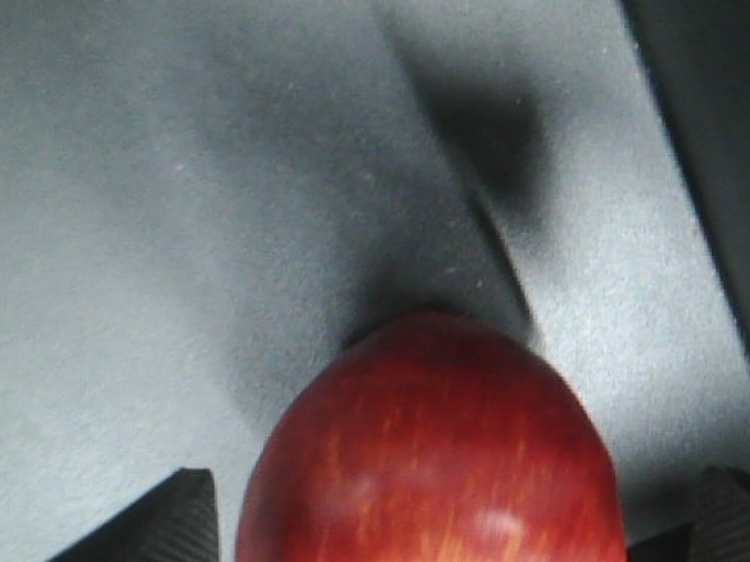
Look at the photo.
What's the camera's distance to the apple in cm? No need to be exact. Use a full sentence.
The apple appears at a camera distance of 12 cm.

